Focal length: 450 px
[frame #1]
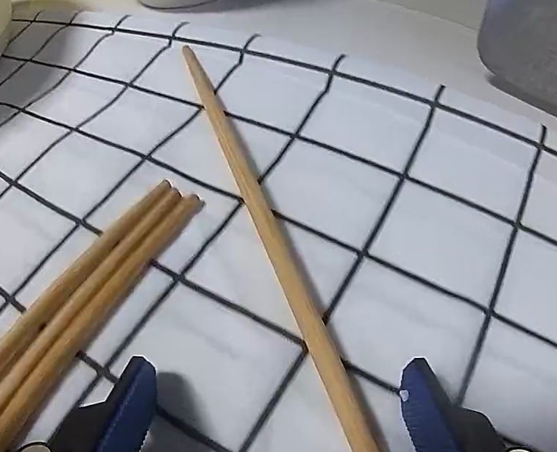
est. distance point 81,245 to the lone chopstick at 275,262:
0.07 m
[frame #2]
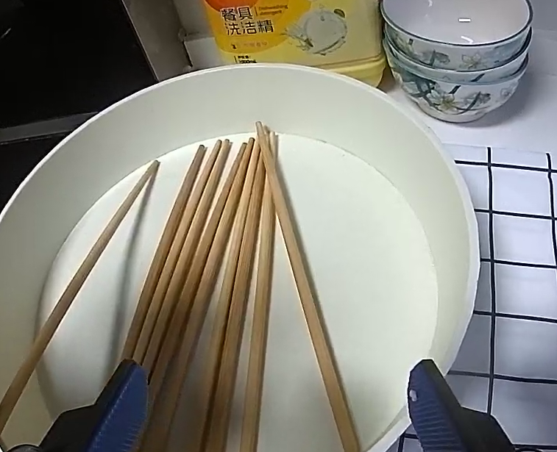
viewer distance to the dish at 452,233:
0.22 m
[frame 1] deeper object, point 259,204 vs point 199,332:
Point 259,204
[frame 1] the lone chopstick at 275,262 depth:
0.15 m
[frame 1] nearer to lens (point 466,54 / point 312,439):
Point 312,439
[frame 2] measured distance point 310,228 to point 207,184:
0.08 m
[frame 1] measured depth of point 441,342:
0.13 m
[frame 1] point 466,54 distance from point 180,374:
0.25 m
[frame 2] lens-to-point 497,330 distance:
0.24 m
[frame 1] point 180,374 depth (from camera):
0.12 m
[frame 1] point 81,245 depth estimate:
0.15 m
